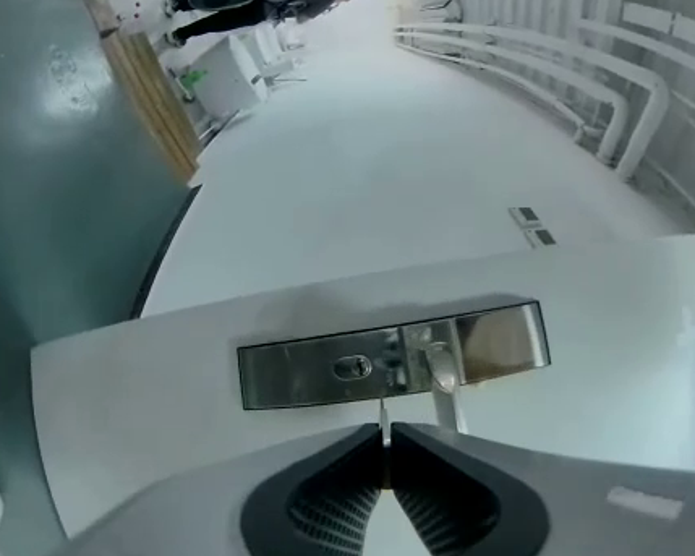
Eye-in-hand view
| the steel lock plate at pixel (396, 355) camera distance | 0.21 m. |
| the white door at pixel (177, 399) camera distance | 0.24 m. |
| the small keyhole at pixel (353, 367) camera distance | 0.21 m. |
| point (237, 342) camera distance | 0.24 m. |
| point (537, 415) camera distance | 0.17 m. |
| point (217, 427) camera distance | 0.23 m. |
